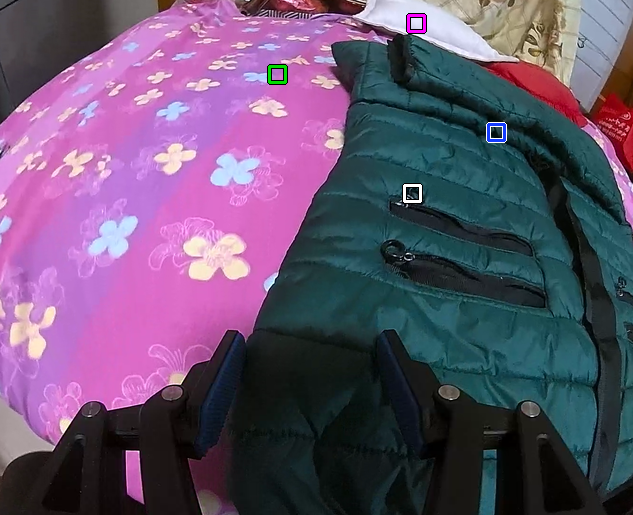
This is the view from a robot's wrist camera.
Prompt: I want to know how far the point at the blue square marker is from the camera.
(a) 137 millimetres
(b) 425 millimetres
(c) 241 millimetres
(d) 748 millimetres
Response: (c) 241 millimetres

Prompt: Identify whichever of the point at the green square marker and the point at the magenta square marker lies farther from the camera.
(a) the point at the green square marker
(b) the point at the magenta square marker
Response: (b) the point at the magenta square marker

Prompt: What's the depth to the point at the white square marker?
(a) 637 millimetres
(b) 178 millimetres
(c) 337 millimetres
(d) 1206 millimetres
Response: (b) 178 millimetres

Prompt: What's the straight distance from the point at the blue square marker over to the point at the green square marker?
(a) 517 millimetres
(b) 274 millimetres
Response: (b) 274 millimetres

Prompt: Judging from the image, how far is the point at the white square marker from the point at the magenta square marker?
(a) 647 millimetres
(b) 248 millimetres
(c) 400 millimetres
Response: (a) 647 millimetres

